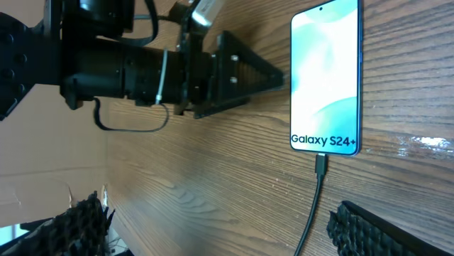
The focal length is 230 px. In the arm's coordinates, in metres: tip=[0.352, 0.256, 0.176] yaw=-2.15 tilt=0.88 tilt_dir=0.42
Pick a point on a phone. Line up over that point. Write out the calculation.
Phone: at (327, 27)
Where the gripper would land: (360, 163)
Gap right in the image ≈ -0.028 m
Gap up in the image ≈ 0.139 m
Image right, in the arm's axes = (cos(yaw), sin(yaw)) = (cos(-2.15), sin(-2.15)) = (-0.547, -0.837)
Image up, in the arm's axes = (-sin(yaw), cos(yaw)) = (0.837, -0.547)
Move = gap right · image right + gap up · image up = -0.028 · (-0.547, -0.837) + 0.139 · (0.837, -0.547) = (0.132, -0.053) m
Goal = tip + move = (0.352, 0.256) + (0.132, -0.053) = (0.484, 0.203) m
Length of the move = √(0.132² + (-0.053)²) = 0.142 m
Lined up before the move (within 0.02 m)? 0.142 ≥ 0.02, so no
